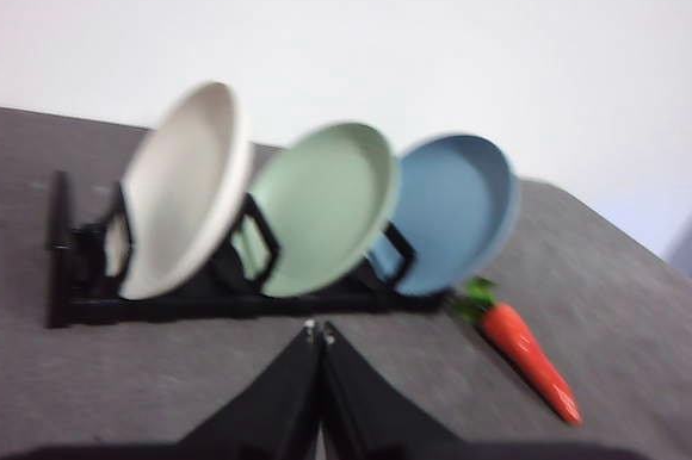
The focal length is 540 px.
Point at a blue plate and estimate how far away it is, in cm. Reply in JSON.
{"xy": [459, 194], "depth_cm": 60.6}
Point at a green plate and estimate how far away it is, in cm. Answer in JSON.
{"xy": [325, 194], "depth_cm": 56.0}
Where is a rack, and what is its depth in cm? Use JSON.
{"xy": [84, 296], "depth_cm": 43.6}
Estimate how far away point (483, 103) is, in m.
1.037
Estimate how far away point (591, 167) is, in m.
1.261
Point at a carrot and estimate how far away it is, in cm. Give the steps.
Pixel: (499, 322)
Opposite edges: (466, 289), (573, 396)
Size in the image = √((573 − 466)² + (396 − 289)²) = 151 px
Physical size ≈ 15.4 cm
Distance from the camera = focal length × physical size / size in the image = 540 × 15.4 / 151 = 55.1 cm
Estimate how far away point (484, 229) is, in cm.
55.6
